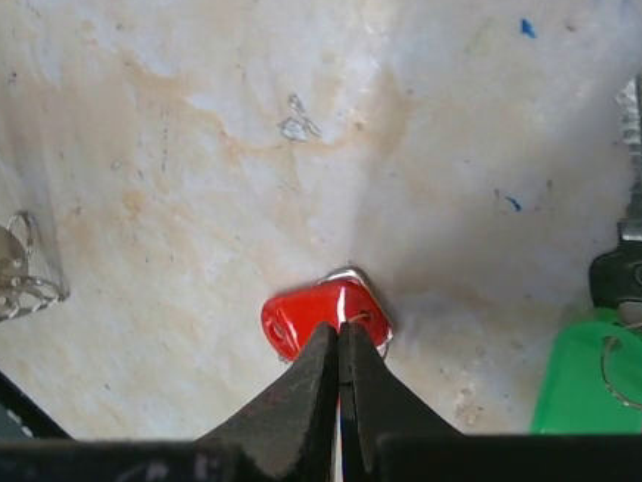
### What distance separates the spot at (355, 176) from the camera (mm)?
Maybe 142mm.

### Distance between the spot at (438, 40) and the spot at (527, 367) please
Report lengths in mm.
That's roughly 77mm.

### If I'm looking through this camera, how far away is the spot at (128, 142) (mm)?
Somewhere near 195mm.

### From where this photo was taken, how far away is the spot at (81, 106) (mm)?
Around 204mm.

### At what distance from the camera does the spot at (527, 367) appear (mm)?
It's roughly 133mm from the lens.

